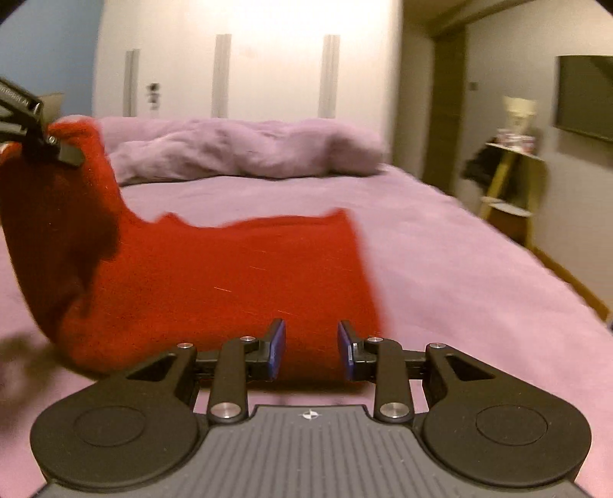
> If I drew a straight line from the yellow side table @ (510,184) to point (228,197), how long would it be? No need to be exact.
about 202cm
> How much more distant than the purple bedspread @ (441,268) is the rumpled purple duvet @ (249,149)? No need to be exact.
about 44cm
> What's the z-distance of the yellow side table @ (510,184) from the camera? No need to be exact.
about 169cm
